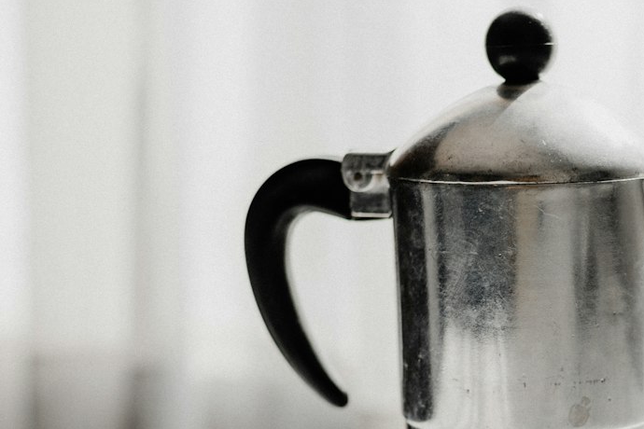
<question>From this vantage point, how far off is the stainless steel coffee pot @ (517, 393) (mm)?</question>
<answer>580</answer>
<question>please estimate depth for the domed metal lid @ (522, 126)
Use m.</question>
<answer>0.578</answer>
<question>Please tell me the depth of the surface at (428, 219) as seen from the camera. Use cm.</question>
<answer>58.8</answer>
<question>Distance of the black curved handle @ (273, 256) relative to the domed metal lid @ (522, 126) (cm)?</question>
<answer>9.8</answer>
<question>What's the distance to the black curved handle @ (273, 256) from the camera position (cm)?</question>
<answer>62.7</answer>
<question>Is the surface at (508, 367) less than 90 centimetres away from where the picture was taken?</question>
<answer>Yes</answer>
